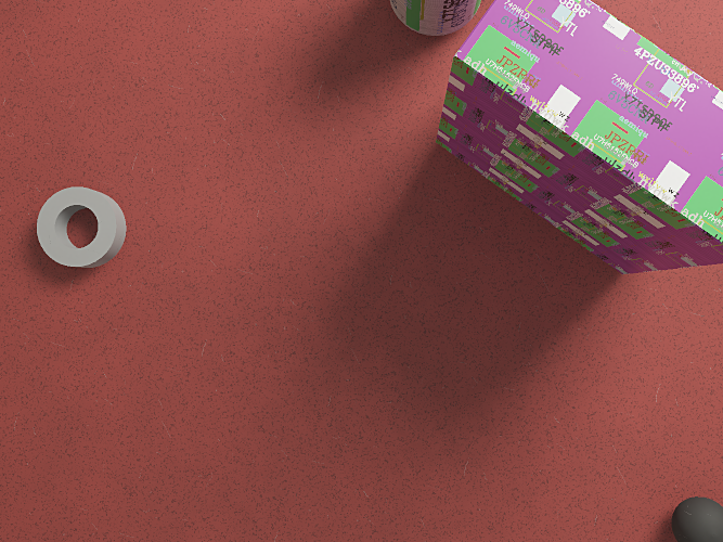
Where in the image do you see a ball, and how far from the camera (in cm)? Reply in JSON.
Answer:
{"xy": [701, 526], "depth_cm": 49.0}

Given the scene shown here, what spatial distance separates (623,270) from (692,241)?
0.516 feet

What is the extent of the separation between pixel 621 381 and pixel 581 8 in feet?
0.95

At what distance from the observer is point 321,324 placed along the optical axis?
0.55 m

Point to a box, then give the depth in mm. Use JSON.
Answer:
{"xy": [611, 133], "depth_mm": 347}

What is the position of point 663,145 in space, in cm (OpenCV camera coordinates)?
(14.4, -6.0, 34.5)

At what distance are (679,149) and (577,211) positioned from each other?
119mm

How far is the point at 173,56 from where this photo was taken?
562mm

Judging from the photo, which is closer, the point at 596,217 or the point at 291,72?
the point at 596,217

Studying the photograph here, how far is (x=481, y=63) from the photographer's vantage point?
1.154ft

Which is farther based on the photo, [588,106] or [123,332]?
[123,332]

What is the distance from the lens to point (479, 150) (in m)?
0.48

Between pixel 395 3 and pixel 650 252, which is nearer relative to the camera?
pixel 650 252

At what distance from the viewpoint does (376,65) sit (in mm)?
553

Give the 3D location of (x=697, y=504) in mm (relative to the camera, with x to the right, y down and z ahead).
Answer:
(232, 161, 500)

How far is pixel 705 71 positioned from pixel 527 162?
8.17 inches

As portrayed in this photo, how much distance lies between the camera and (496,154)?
46.3cm

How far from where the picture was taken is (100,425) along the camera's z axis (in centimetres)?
55.4

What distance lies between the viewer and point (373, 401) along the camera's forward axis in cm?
54.3
